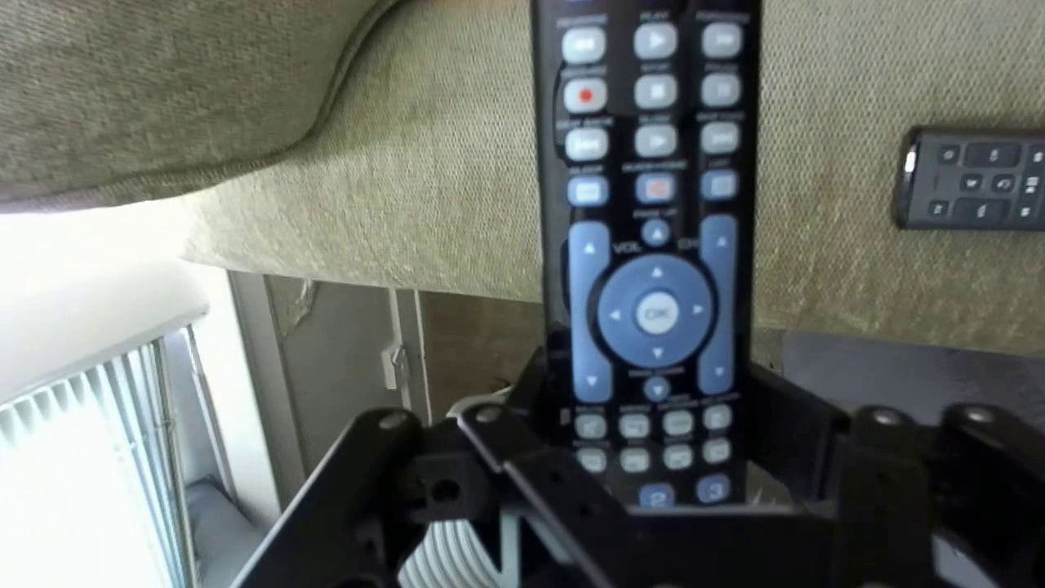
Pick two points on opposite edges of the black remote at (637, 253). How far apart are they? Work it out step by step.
Actual size ≈ 4.7 cm
Opposite edges: (544, 253), (752, 253)
Size in pixels = 752 - 544 = 208 px
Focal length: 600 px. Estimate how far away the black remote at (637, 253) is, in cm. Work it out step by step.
Distance = focal length · actual size / size in pixels = 600 · 4.7 / 208 = 13.6 cm
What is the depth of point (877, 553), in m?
0.076
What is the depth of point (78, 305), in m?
0.690
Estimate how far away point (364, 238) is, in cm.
46.8
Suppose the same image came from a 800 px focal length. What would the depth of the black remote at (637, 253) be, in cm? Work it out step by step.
Distance = focal length · actual size / size in pixels = 800 · 4.7 / 208 = 18.1 cm
